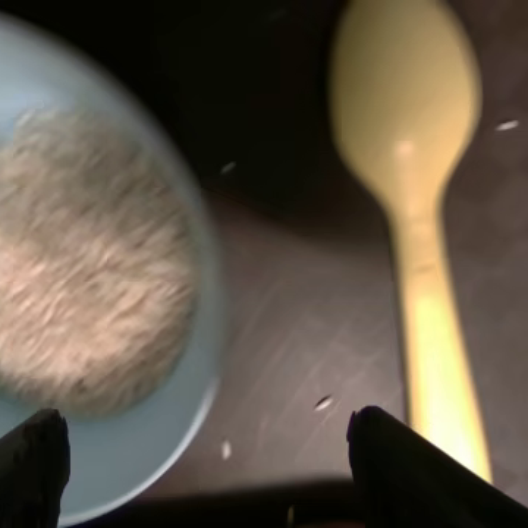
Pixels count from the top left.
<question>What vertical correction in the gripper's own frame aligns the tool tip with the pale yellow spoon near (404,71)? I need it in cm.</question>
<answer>In the gripper's frame, the vertical correction needed to align with the pale yellow spoon near (404,71) is 6.4 cm up.</answer>
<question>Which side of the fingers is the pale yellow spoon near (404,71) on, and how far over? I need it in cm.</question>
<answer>5.0 cm to the right to line up with the pale yellow spoon near (404,71).</answer>
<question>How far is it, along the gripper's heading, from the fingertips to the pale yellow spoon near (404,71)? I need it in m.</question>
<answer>It's 0.055 m.</answer>
